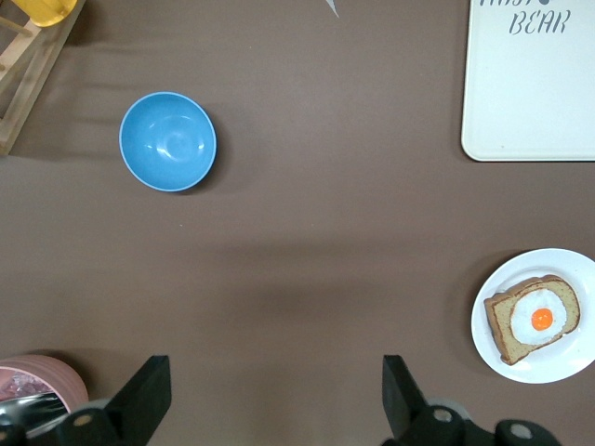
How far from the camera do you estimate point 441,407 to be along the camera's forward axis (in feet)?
0.35

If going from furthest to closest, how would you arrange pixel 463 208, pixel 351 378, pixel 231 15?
pixel 351 378, pixel 463 208, pixel 231 15

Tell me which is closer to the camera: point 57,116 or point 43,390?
point 57,116

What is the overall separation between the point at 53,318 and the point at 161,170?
321mm

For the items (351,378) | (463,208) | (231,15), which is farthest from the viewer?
(351,378)

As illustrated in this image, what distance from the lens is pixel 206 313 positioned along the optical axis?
59.3 cm

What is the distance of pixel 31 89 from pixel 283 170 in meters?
0.39

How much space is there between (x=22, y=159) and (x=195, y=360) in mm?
422

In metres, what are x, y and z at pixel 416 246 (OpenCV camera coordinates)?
(0.185, 0.031, 0.570)

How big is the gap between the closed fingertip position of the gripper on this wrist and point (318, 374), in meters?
0.48

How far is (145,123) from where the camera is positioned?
515 mm

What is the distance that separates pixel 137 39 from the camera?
52.6 cm

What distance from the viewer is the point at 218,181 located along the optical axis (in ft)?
1.83

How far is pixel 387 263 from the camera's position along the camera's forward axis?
0.57 m

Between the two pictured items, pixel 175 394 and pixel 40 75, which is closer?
pixel 40 75

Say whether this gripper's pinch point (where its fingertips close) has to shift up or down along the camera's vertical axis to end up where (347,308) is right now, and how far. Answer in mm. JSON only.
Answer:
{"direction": "down", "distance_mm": 70}

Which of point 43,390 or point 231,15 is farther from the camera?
point 43,390

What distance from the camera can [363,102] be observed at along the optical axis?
535 millimetres

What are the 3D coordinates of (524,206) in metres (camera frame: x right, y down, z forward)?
(0.350, -0.032, 0.557)

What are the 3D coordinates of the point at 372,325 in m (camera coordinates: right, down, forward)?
(0.118, 0.162, 0.592)

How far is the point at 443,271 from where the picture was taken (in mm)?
576

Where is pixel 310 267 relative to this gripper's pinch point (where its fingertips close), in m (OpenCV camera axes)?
(0.027, 0.002, 0.413)

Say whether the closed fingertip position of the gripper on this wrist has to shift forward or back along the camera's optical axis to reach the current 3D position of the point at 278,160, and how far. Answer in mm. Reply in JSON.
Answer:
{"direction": "forward", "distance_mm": 387}

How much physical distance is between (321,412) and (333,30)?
61.4cm

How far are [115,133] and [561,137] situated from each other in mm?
675

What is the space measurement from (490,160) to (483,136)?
0.124ft

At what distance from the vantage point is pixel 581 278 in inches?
21.86
